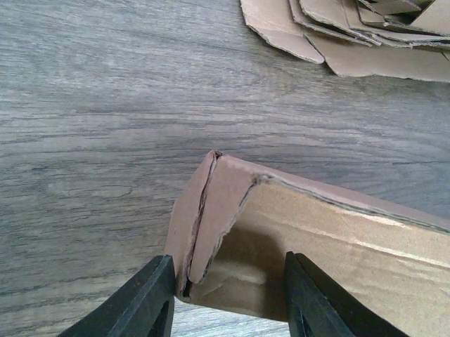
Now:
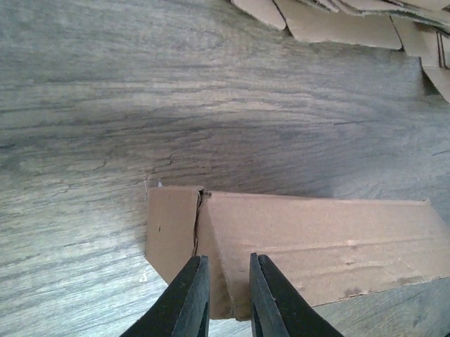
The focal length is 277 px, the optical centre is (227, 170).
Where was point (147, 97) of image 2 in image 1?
[180, 129]
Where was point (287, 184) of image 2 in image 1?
hidden
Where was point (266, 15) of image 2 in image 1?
[303, 51]
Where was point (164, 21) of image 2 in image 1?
[202, 62]
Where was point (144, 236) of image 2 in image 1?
hidden
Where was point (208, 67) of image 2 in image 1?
[244, 102]
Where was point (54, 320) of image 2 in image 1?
out of view
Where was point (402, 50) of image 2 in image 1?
out of view
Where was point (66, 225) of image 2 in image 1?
[81, 254]
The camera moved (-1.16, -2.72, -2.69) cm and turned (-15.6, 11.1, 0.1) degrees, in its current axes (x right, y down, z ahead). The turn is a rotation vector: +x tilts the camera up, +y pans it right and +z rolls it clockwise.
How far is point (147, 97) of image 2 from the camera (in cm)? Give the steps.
Match in image 1: (180, 129)
Lens distortion: small
Corrected for the turn = (180, 129) rotated by (15.6, -11.1, -0.1) degrees = (115, 42)
Parallax in y = 42 - 97 = -55 px
Pixels from centre = 42 - 170 = -128 px
Depth = (focal length * move down - pixels from centre * move ahead) / parallax = (277 * (-2.72) - (-128) * (-2.69)) / (-55) = (-753.44 - 344.32) / (-55) = -1097.76 / (-55) = 20.0 cm
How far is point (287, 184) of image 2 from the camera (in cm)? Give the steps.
Match in image 1: hidden, so can't triangulate
Depth by eye: about 25.4 cm
